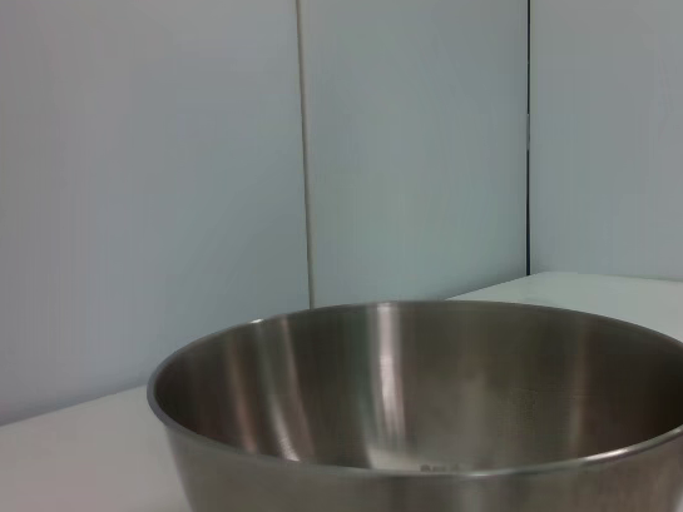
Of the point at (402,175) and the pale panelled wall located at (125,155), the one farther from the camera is the point at (402,175).
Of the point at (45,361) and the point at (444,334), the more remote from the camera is the point at (45,361).
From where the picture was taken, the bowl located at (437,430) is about 0.39 m away.
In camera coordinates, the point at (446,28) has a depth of 0.81 m.
